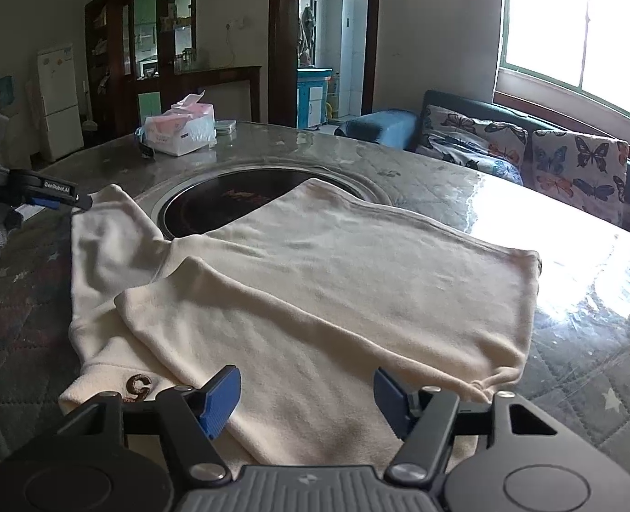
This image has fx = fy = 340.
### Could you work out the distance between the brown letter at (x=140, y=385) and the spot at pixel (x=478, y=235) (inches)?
I get 13.2 inches.

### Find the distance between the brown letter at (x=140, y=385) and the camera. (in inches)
Close to 5.9 inches.

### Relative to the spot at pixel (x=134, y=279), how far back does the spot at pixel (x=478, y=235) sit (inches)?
Around 3.9 inches deeper.

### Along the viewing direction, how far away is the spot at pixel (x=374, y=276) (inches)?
Roughly 10.1 inches.

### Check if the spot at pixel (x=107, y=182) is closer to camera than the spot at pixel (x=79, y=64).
Yes

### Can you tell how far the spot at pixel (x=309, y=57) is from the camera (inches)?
143.9 inches, roughly.

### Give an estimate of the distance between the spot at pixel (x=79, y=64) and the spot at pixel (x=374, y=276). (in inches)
Roughly 196.2 inches in a straight line.

